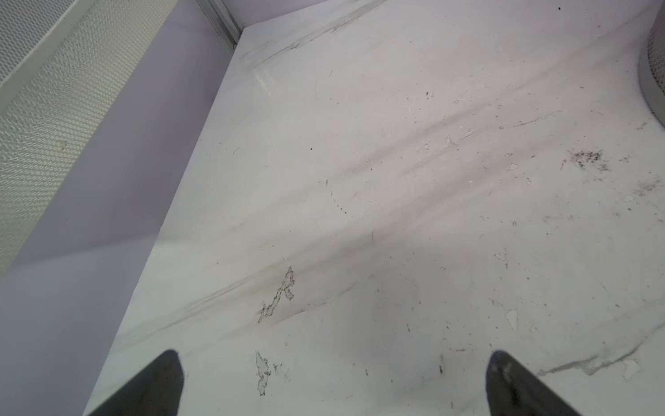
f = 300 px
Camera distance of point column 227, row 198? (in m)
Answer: The camera is 0.332 m from point column 227, row 198.
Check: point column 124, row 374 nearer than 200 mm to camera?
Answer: No.
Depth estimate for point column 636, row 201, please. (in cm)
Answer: It's roughly 19.0 cm from the lens.
